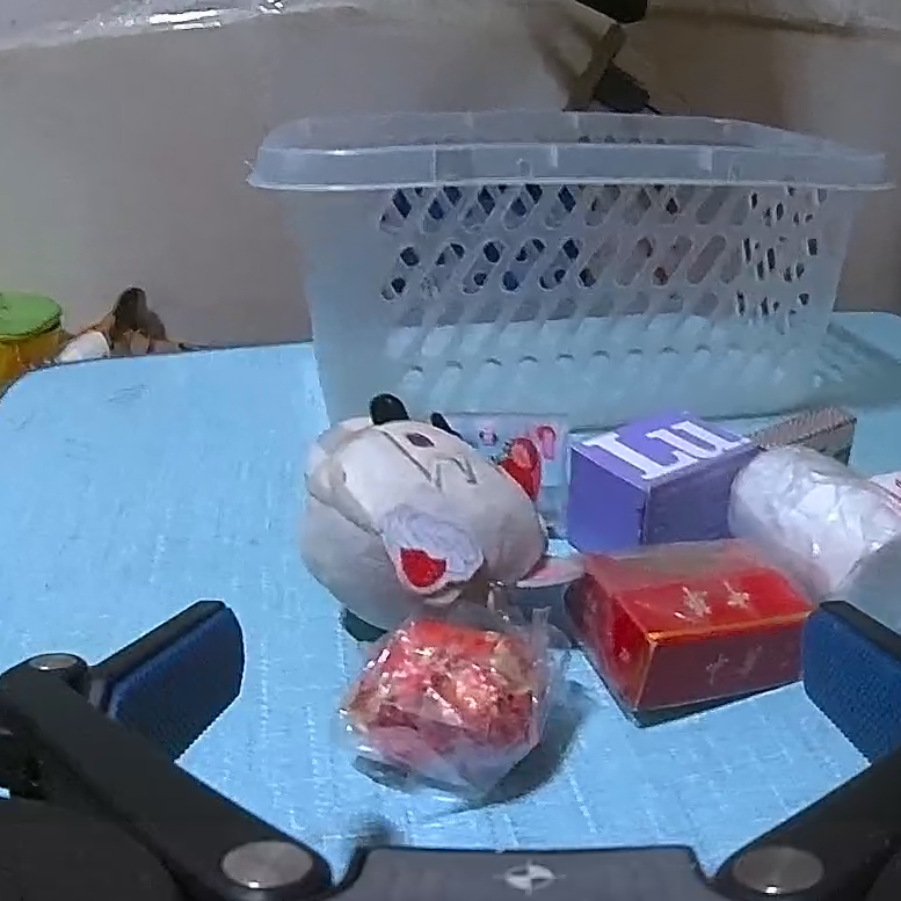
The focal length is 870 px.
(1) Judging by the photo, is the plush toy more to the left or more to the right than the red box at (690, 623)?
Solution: left
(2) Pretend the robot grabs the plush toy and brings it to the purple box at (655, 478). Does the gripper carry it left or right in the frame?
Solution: right
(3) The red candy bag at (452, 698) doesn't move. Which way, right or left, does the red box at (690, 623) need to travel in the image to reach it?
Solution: left
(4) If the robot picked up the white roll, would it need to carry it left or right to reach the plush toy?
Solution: left
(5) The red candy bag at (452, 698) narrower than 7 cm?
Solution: yes
